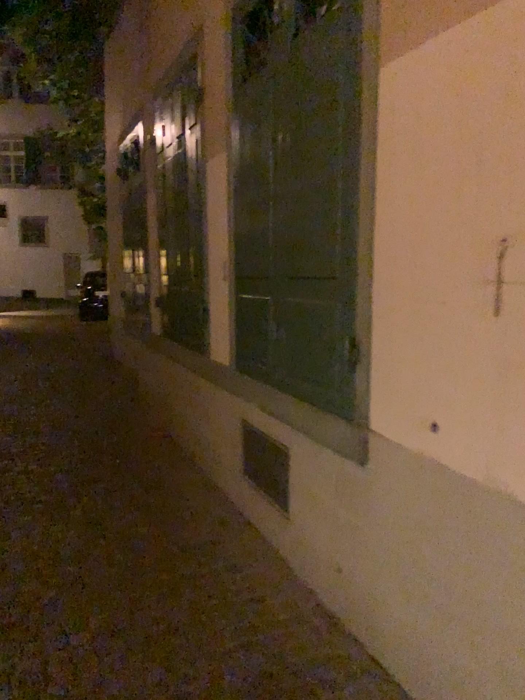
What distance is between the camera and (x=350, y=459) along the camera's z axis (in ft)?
7.75

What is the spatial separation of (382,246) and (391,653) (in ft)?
4.95

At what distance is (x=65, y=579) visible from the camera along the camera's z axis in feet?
9.31

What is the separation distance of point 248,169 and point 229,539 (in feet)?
6.73

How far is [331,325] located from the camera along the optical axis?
2510 millimetres

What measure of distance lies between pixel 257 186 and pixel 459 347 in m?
1.78

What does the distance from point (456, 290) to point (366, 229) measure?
1.99 feet

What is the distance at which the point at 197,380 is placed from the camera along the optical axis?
4.50 meters

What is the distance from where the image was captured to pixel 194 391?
4621 mm

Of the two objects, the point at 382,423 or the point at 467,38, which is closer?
the point at 467,38

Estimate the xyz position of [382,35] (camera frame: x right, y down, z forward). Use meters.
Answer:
(0.43, -1.09, 2.08)

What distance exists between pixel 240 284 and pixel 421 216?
68.7 inches

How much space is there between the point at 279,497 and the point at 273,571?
39 centimetres

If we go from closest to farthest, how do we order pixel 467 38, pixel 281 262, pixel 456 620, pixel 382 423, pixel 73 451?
pixel 467 38 → pixel 456 620 → pixel 382 423 → pixel 281 262 → pixel 73 451

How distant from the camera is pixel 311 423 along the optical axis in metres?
2.61

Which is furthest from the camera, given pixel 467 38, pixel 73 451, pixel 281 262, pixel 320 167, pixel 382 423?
pixel 73 451

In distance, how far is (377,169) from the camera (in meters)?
2.13

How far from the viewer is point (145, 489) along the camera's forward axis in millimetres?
3947

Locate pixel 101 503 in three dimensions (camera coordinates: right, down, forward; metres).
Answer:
(-1.02, 1.02, 3.73)

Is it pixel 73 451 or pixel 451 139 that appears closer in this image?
pixel 451 139

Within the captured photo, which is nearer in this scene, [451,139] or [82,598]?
[451,139]

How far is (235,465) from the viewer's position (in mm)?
3730

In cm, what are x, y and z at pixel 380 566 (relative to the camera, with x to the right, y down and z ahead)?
(45, 85, 221)
